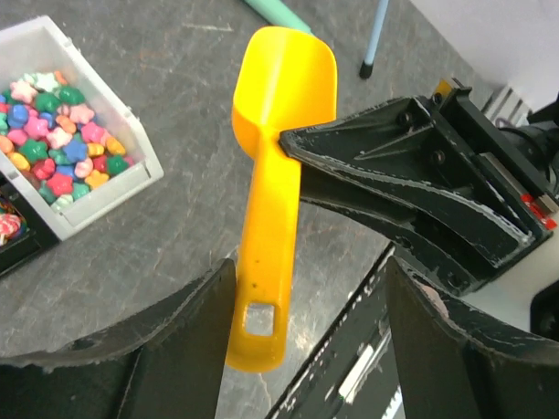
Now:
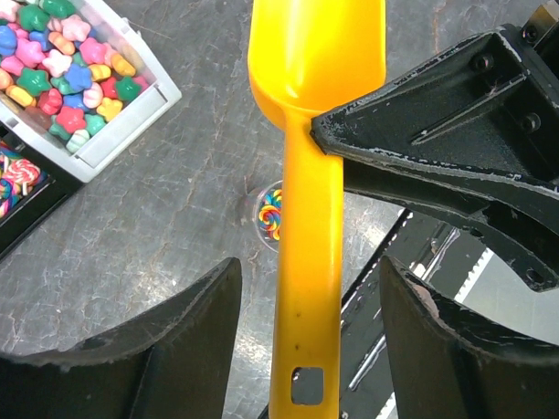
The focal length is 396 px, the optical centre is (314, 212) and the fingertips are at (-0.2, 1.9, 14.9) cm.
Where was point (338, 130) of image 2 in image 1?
[299, 141]
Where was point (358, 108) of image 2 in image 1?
[315, 130]
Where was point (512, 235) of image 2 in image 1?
[433, 241]
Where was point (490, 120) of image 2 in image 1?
[410, 155]
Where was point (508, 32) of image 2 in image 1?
[421, 99]
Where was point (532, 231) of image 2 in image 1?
[448, 243]
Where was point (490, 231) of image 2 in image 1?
[416, 239]
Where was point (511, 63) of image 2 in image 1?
[423, 117]
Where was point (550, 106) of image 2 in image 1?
[449, 143]
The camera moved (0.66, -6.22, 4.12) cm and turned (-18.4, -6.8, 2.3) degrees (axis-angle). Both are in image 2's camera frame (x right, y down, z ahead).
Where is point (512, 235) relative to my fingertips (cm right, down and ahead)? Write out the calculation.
Same point in image 1: (433, 241)
Lens distortion: small
With the camera's turn undone = (433, 241) rotated by (18.4, 6.8, -2.3) degrees = (490, 104)
Shift in y = 104 - 235 = -131 px
Pixels from centre = 104 - 212 = -108 px
Depth = (focal length · move down - pixels from centre · move ahead) / shift = (396 · (-6.22) - (-108) · 4.12) / (-131) = (-2463.12 - (-444.96)) / (-131) = -2018.16 / (-131) = 15.4 cm
Right of the camera = (x - centre x) · depth / focal length = (512 - 314) · 15.4 / 396 = 7.7 cm
Down from the camera = (y - centre y) · depth / focal length = (235 - 212) · 15.4 / 396 = 0.9 cm
From the fingertips = (right, down, depth) - fingertips = (7.7, 0.9, 15.4) - (-0.2, 1.9, 14.9) = (7.9, -1.0, 0.5) cm
Between the fingers? no
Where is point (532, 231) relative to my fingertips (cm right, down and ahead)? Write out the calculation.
Same point in image 1: (448, 243)
Lens distortion: small
With the camera's turn undone = (448, 243) rotated by (18.4, 6.8, -2.3) degrees = (507, 105)
Shift in y = 105 - 231 = -126 px
Pixels from centre = 105 - 212 = -107 px
Depth = (focal length · move down - pixels from centre · move ahead) / shift = (396 · (-6.22) - (-107) · 4.12) / (-126) = (-2463.12 - (-440.84)) / (-126) = -2022.28 / (-126) = 16.0 cm
Right of the camera = (x - centre x) · depth / focal length = (532 - 314) · 16.0 / 396 = 8.8 cm
Down from the camera = (y - centre y) · depth / focal length = (231 - 212) · 16.0 / 396 = 0.8 cm
From the fingertips = (right, down, depth) - fingertips = (8.8, 0.8, 16.0) - (-0.2, 1.9, 14.9) = (9.0, -1.1, 1.1) cm
Between the fingers? no
